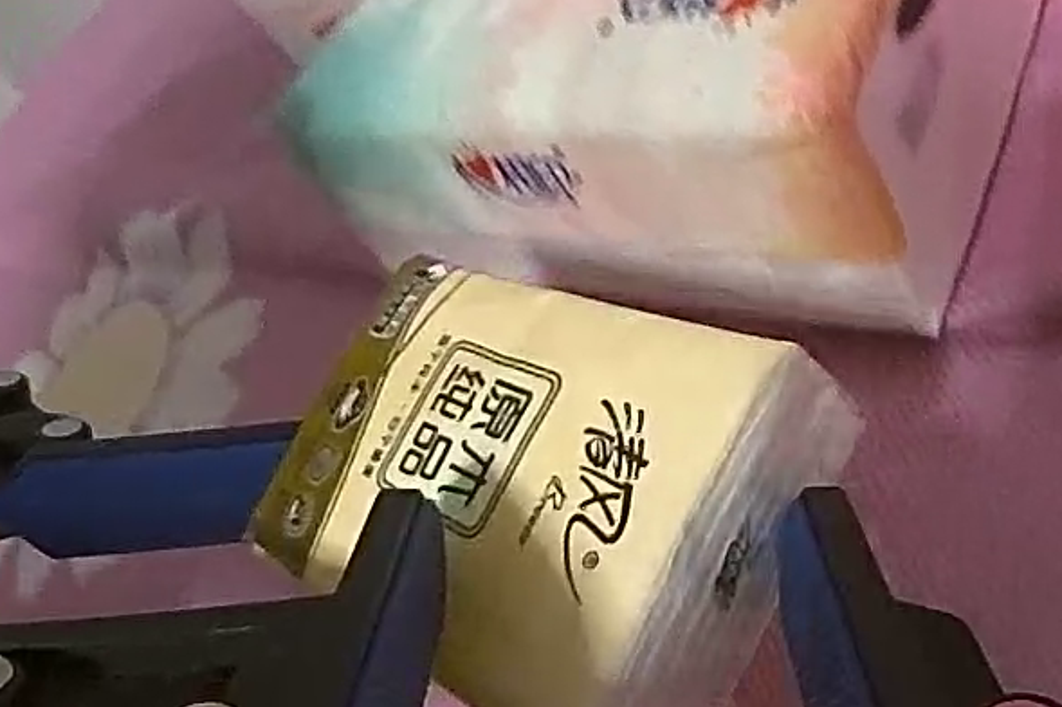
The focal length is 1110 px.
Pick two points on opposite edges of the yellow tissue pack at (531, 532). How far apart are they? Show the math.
Actual size ≈ 5.1 cm
Opposite edges: (441, 683), (659, 318)
Apparent size = √((659 - 441)² + (683 - 318)²) = 425 px
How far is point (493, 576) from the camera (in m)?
0.122
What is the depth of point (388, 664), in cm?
9.1
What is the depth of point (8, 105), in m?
1.406
